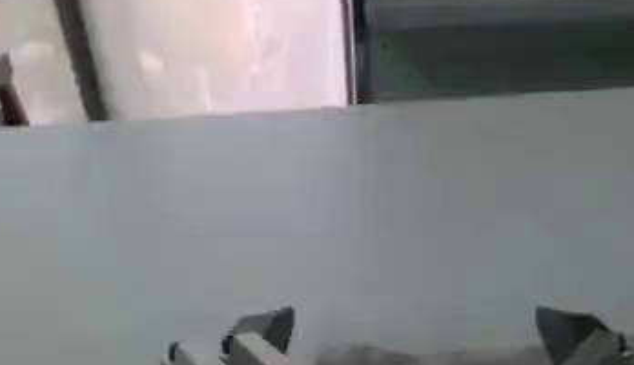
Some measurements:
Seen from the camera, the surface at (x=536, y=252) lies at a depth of 27.6 centimetres.
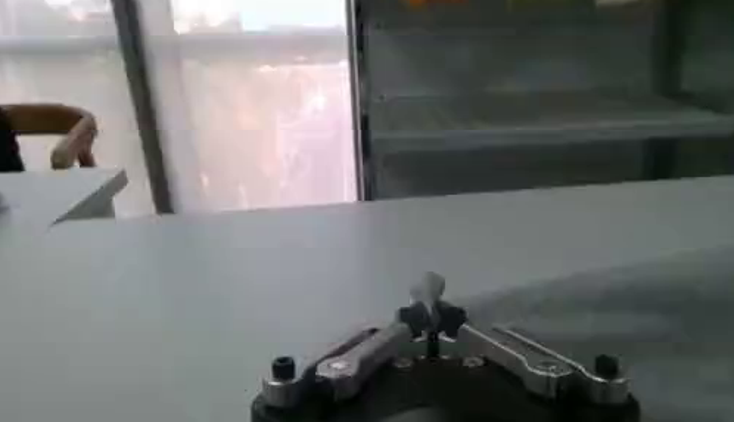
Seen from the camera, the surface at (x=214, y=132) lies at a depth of 172.6 centimetres.
